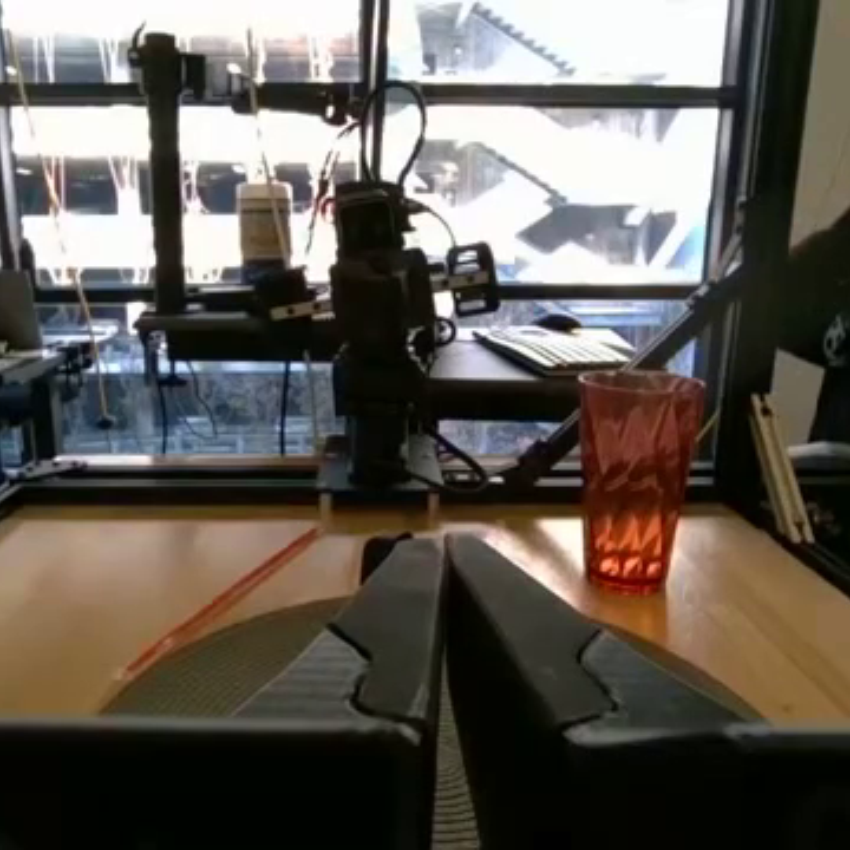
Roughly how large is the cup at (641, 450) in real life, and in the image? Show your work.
Physical size ≈ 17.6 cm
Endpoints: (641, 371), (641, 593)
Size in pixels = 593 − 371 = 222 px
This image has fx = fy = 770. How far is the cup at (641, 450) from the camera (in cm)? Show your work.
Depth = focal length × physical size / size in pixels = 770 × 17.6 / 222 = 61.0 cm
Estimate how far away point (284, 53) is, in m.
2.971
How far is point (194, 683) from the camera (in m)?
0.467
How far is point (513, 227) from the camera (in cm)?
316.6
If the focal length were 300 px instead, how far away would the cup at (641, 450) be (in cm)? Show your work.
Depth = focal length × physical size / size in pixels = 300 × 17.6 / 222 = 23.8 cm
